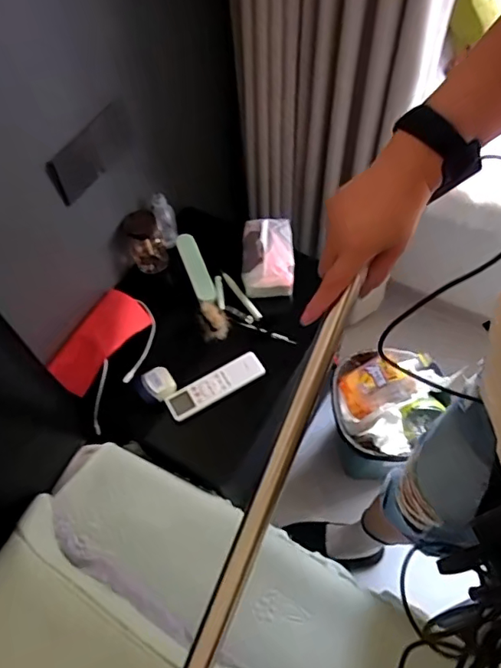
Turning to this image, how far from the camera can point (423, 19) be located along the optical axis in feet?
2.76

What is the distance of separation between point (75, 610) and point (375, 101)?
0.94m

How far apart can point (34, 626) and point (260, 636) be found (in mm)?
296

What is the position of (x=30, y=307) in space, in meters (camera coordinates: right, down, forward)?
(-0.405, -0.049, 0.976)

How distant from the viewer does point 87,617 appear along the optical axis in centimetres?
71.3

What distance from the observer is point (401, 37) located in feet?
2.83

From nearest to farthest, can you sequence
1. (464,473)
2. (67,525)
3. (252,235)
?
(464,473)
(67,525)
(252,235)

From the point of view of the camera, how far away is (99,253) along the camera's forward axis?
1.00 metres

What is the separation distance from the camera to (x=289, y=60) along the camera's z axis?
3.507ft

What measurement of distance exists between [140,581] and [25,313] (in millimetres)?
519

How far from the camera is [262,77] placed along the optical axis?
1.13 metres

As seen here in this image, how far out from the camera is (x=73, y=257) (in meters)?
0.98

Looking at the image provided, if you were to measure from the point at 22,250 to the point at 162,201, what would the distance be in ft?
0.86

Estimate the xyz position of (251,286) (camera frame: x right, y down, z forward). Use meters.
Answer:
(0.002, -0.087, 0.977)

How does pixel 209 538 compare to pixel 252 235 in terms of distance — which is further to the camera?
pixel 252 235

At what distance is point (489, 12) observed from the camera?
114.0 cm

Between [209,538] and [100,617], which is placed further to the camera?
[209,538]

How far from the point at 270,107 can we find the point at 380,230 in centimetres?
87.1

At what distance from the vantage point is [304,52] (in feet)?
3.20

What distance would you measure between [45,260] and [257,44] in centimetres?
59.0

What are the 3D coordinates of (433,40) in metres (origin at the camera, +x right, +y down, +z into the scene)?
(0.303, -0.486, 0.881)

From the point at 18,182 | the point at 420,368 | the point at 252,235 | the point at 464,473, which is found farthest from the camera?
the point at 420,368

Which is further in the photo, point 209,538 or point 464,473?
point 209,538
